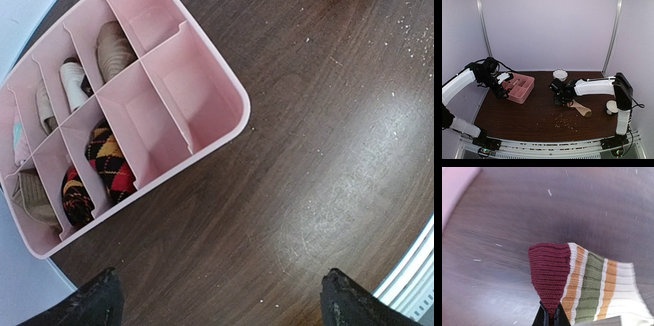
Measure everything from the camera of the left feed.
To be level with the tray at x=243, y=117, the gripper must still advance 123 mm.
For a straight-on approach to the tray at x=243, y=117, shift the end effector 17 mm right and 40 mm up.
